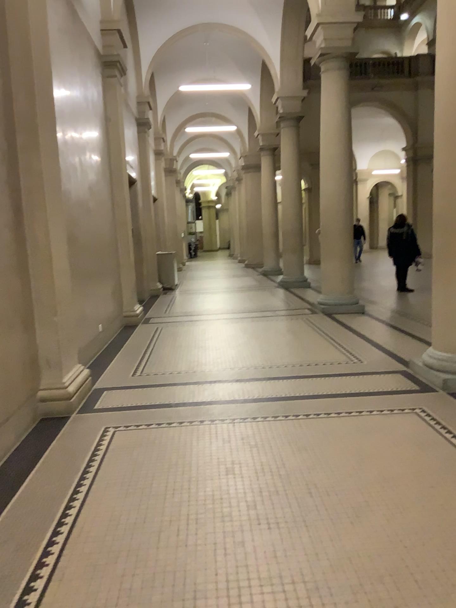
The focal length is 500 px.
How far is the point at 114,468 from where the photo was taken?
308cm

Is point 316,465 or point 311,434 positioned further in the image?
point 311,434

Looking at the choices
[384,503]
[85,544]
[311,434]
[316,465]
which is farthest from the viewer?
[311,434]

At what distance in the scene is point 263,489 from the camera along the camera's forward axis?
275 centimetres

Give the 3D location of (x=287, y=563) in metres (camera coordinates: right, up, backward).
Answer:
(0.25, -1.12, -2.13)

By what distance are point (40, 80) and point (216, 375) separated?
2.97 metres

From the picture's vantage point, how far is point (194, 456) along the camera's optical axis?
3203 millimetres

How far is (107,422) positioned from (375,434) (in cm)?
196

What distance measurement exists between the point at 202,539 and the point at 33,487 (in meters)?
1.15

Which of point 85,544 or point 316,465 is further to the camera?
point 316,465

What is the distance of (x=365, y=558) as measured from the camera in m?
2.13

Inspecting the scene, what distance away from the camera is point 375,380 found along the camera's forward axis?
4.57m

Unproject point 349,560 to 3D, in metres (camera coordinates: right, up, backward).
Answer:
(0.51, -1.11, -2.12)

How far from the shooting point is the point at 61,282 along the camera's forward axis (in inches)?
166

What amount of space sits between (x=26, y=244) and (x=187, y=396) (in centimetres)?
181

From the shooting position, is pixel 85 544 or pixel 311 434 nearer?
pixel 85 544

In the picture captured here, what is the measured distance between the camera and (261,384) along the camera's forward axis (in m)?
4.61

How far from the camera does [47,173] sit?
4016mm

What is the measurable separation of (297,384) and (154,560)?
258cm

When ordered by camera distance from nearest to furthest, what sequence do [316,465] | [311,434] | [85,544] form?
[85,544]
[316,465]
[311,434]

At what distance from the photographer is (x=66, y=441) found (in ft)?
11.5

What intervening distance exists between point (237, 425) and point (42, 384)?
1.60 metres

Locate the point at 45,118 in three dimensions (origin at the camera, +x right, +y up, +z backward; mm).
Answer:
(-1447, 1421, -4016)
